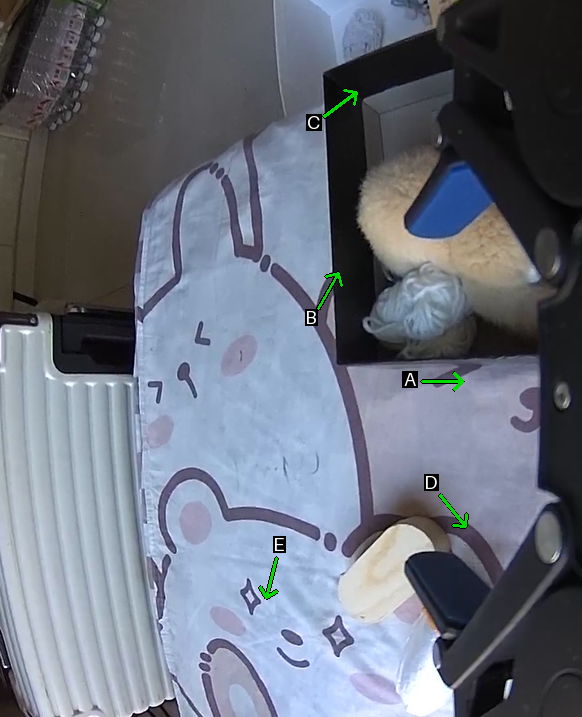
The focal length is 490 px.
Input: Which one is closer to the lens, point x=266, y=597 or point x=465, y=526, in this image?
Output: point x=465, y=526
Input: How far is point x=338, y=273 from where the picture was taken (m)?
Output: 0.259
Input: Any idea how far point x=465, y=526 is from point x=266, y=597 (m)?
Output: 0.182
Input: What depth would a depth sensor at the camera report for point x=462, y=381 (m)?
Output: 0.272
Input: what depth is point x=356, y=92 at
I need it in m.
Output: 0.288
